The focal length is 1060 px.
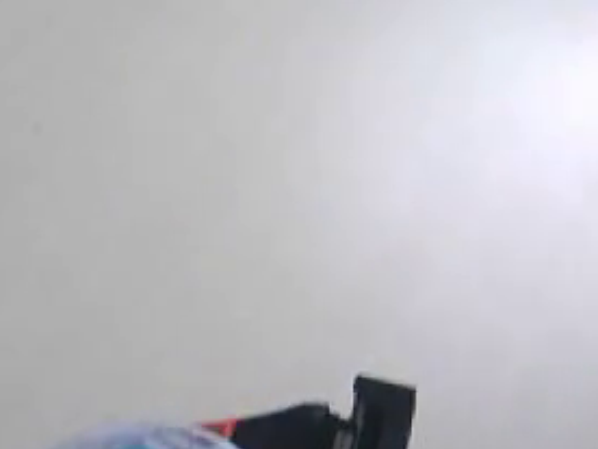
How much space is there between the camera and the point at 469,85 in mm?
644

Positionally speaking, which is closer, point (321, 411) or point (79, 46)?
point (321, 411)

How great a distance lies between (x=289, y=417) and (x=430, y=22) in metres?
0.42

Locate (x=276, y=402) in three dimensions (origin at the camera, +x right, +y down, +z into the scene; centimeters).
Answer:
(-1.1, 8.3, 49.7)

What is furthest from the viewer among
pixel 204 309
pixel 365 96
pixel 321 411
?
pixel 365 96

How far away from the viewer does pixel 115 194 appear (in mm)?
542

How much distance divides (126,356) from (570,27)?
37.2 centimetres

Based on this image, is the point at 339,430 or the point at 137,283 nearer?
the point at 339,430

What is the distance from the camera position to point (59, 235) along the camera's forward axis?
52.2cm

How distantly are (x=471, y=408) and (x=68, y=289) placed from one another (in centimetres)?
20.3

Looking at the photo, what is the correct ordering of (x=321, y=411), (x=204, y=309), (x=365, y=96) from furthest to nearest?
(x=365, y=96)
(x=204, y=309)
(x=321, y=411)

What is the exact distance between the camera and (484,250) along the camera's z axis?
0.58 meters

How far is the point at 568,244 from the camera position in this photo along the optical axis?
1.948 ft

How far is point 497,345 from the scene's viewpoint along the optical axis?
543 millimetres

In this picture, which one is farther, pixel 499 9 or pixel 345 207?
pixel 499 9

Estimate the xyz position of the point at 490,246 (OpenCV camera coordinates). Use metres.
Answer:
(0.102, 0.012, 0.580)

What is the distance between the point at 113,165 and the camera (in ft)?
1.81

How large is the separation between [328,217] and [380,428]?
0.860 feet

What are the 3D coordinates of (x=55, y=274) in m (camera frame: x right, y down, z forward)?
(-0.118, 0.024, 0.511)

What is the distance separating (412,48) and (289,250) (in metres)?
0.17

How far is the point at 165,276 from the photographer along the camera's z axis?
52.1 centimetres

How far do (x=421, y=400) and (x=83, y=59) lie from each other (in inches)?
10.23

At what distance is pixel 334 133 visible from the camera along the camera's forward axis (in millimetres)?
598
